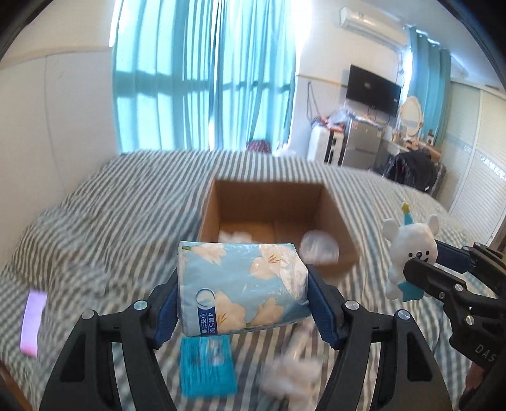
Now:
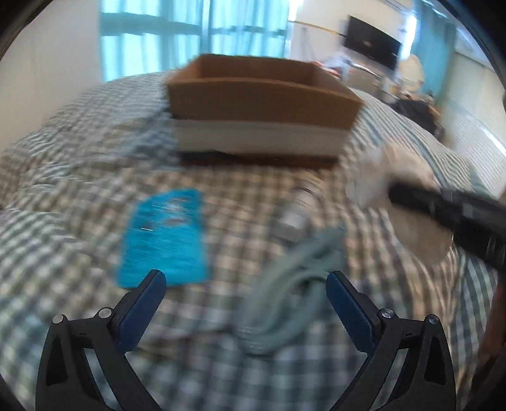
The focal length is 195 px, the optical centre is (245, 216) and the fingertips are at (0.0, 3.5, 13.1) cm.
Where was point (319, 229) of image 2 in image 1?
[310, 355]
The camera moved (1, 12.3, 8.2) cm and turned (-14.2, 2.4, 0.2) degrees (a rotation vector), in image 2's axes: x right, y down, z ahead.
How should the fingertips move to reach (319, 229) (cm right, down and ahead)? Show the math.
Same point in image 1: (310, 355)
Lens distortion: too large to triangulate
Depth by eye ~ 16.9 cm
Right of the camera ~ 6.7 cm
Down from the camera ~ 1.2 cm
Offset = (right, down, depth) - fingertips = (6.7, 1.2, 16.9) - (0.0, 3.5, 13.1) = (6.7, -2.3, 3.8) cm
Between the fingers? no
